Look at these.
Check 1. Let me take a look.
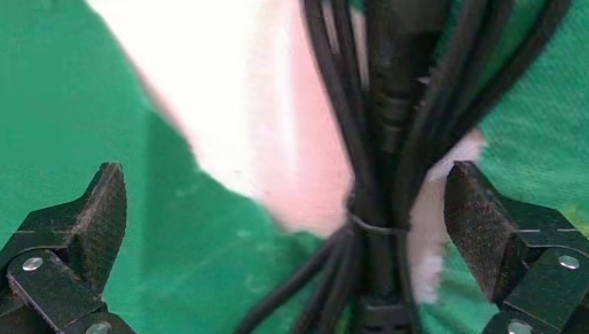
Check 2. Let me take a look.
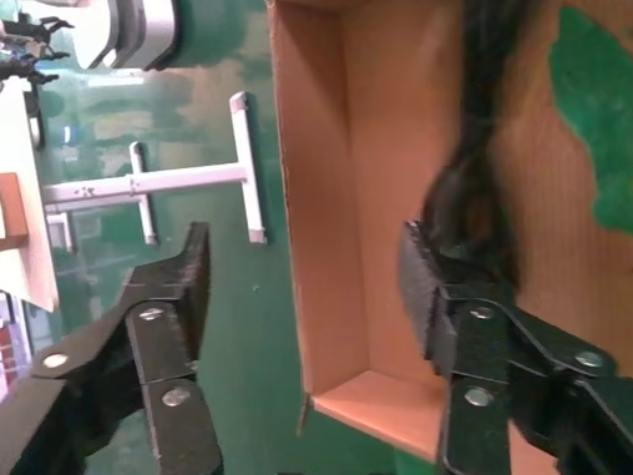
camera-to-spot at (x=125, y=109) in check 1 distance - 0.19 meters
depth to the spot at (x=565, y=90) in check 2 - 0.23 meters
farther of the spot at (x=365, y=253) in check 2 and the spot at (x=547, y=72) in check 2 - The spot at (x=365, y=253) in check 2
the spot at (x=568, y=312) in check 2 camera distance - 0.25 meters
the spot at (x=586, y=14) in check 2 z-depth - 0.22 meters
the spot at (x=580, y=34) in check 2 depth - 0.22 meters
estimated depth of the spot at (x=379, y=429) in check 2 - 0.28 meters
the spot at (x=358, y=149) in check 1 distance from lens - 0.15 meters
